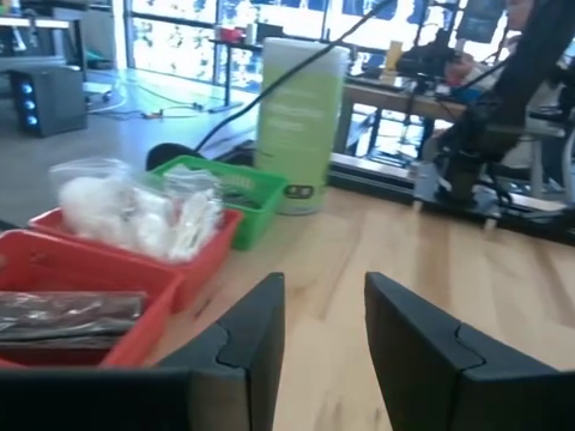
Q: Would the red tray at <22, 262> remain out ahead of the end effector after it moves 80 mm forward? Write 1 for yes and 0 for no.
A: 1
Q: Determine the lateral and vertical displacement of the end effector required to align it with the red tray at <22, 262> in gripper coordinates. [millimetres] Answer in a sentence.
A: The gripper should go 230 mm to the left and 83 mm down.
